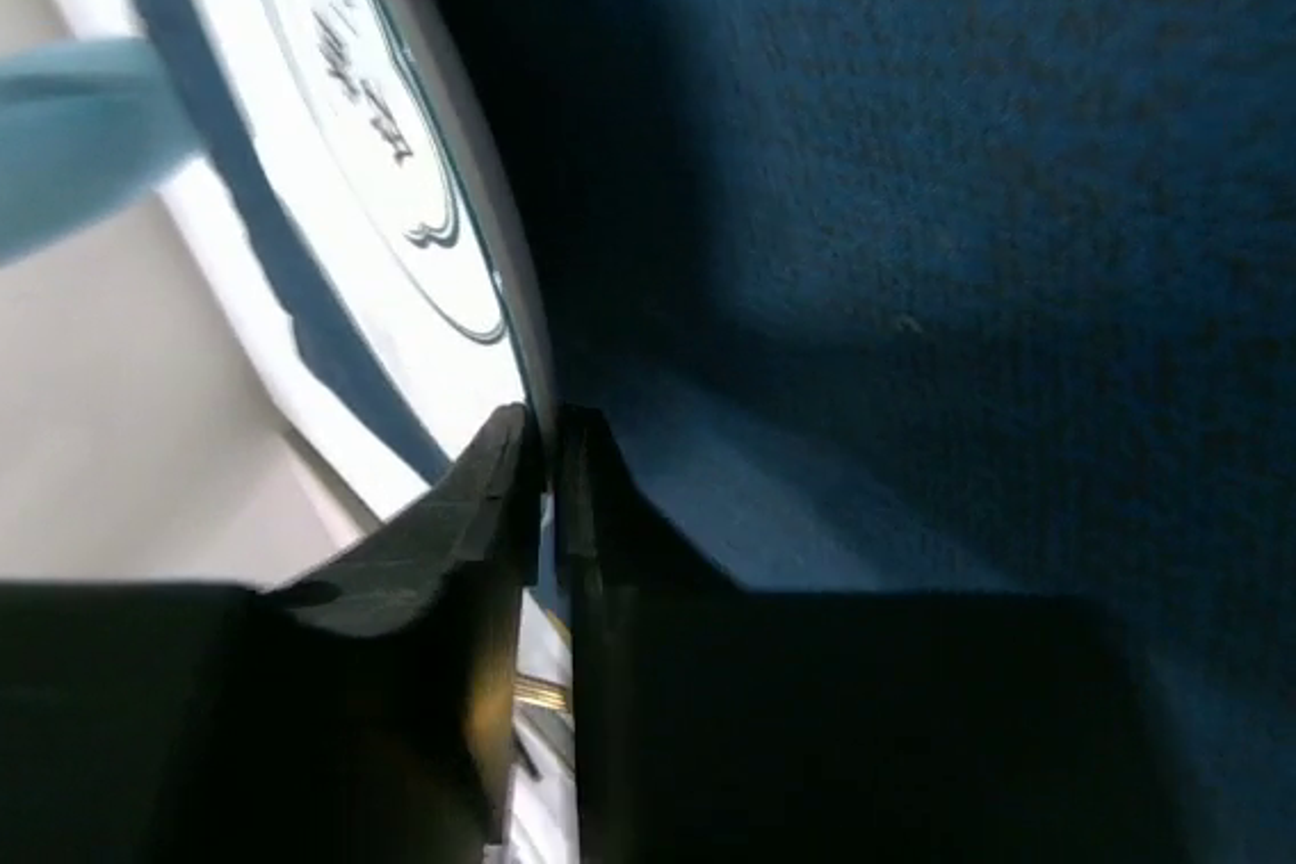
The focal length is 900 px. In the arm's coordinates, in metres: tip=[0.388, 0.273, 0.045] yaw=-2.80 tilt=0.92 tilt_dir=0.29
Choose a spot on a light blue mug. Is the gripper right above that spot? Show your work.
Light blue mug: at (42, 140)
Where the gripper would land: (648, 366)
Offset right in the image ~ -0.296 m
Offset up in the image ~ -0.095 m (as if seen from straight overhead; perspective puts the point's pixel above the landing spot)
Image right, in the arm's axes = (cos(yaw), sin(yaw)) = (cos(-2.80), sin(-2.80)) = (-0.942, -0.335)
Image up, in the arm's axes = (-sin(yaw), cos(yaw)) = (0.335, -0.942)
Move = offset right * image right + offset up * image up = -0.296 * (-0.942, -0.335) + (-0.095) * (0.335, -0.942) = (0.247, 0.189) m
Target = tip + move = (0.388, 0.273) + (0.247, 0.189) = (0.635, 0.462) m
Distance to move = sqrt(0.247**2 + 0.189**2) = 0.311 m
Lined up (within 0.02 m)? 0.311 >= 0.02, so no
